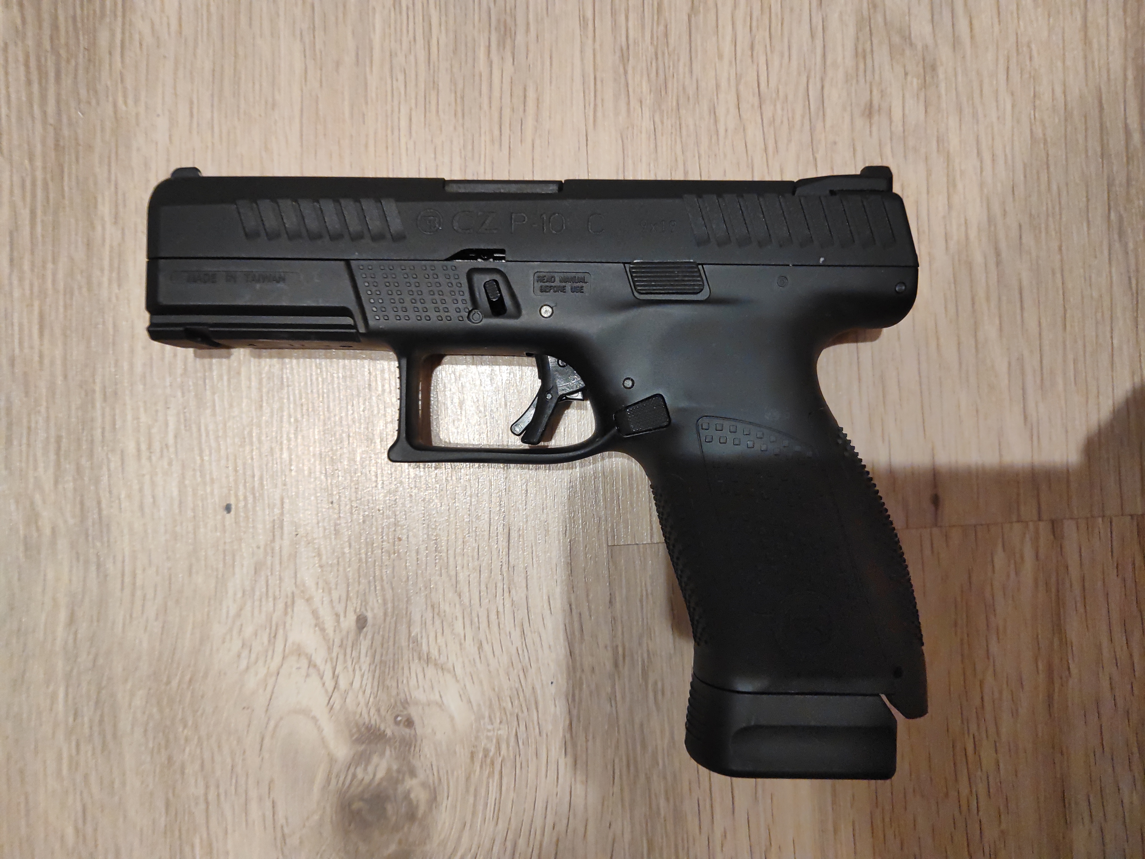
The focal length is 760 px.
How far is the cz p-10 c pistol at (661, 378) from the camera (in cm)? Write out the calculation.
Edge pixels: (148, 294), (917, 294)
True size ~ 19.4 cm
Apparent size = 917 - 148 = 769 px
Distance from the camera = focal length * true size / apparent size = 760 * 19.4 / 769 = 19.2 cm
